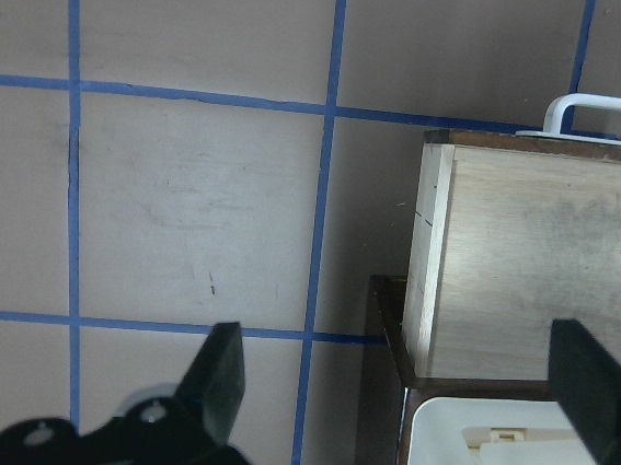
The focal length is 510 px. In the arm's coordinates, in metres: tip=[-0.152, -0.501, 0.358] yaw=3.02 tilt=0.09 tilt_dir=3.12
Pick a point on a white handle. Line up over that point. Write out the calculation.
White handle: pixel (577, 99)
Going straight down, the gripper lands at: (346, 169)
Offset right in the picture ≈ 0.156 m
Offset up in the picture ≈ 0.066 m
Picture right, in the arm's axes = (cos(yaw), sin(yaw)) = (cos(3.02), sin(3.02)) = (-0.993, 0.121)
Picture up, in the arm's axes = (-sin(yaw), cos(yaw)) = (-0.121, -0.993)
Move = offset right * picture right + offset up * picture up = 0.156 * (-0.993, 0.121) + 0.066 * (-0.121, -0.993) = (-0.163, -0.047) m
Target = tip + move = (-0.152, -0.501) + (-0.163, -0.047) = (-0.315, -0.548) m
Distance to move = sqrt((-0.163)^2 + (-0.047)^2) = 0.170 m
Already lined up (within 0.02 m)? 0.170 >= 0.02, so no
